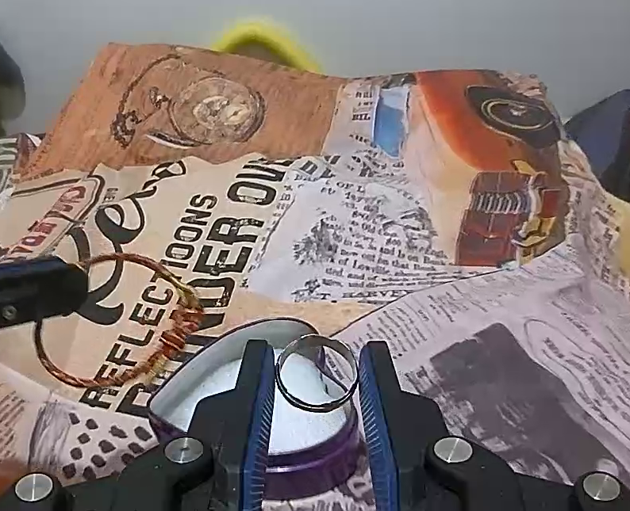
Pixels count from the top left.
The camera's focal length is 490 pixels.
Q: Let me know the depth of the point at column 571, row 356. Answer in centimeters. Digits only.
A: 26.0
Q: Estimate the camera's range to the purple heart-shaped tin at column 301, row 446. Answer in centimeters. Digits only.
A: 19.9
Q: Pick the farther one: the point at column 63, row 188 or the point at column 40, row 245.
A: point at column 63, row 188
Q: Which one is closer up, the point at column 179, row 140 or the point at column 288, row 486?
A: point at column 288, row 486
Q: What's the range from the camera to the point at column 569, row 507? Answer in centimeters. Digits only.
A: 6.6
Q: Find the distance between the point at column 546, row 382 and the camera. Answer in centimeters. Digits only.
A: 24.5
